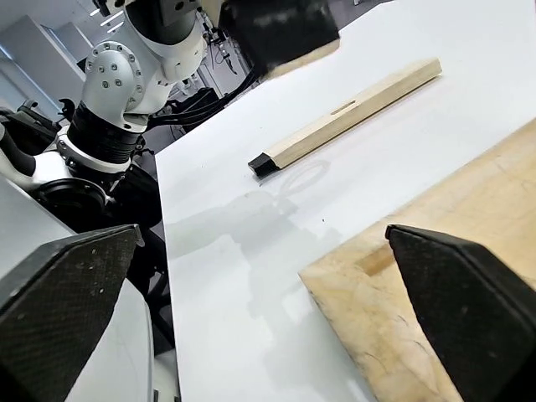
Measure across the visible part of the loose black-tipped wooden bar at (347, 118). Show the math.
Real size ~ 2.6 cm
Edges: (341, 107), (352, 127)
Size in pixels = sqrt((352 - 341)**2 + (127 - 107)**2) = 23 px
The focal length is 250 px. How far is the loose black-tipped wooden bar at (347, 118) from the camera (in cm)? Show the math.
Depth = focal length * real size / size in pixels = 250 * 2.6 / 23 = 28.3 cm
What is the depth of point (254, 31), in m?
0.087
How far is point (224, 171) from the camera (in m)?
0.389
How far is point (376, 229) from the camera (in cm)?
15.7
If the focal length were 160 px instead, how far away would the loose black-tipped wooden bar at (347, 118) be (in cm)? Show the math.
Depth = focal length * real size / size in pixels = 160 * 2.6 / 23 = 18.1 cm
